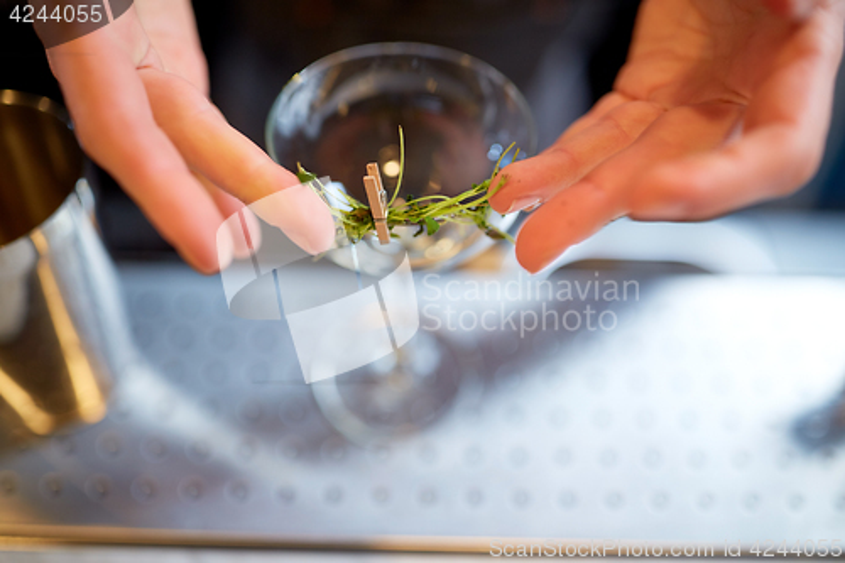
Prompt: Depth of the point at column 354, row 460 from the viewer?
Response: 27.6 cm

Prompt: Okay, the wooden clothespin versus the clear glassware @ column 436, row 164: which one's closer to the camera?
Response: The wooden clothespin

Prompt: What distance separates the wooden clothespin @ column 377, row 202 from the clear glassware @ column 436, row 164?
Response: 8.8 cm

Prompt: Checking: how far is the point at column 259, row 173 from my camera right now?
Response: 19.9 cm

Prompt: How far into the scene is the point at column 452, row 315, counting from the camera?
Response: 32.0 cm

